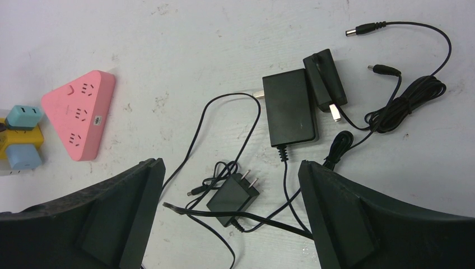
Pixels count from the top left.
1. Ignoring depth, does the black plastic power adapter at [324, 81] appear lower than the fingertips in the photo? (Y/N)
N.
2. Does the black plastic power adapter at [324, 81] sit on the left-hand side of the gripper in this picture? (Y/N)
N
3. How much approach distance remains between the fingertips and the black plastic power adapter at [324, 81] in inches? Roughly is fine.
4 inches.
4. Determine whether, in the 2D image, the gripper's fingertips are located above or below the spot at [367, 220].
Above.
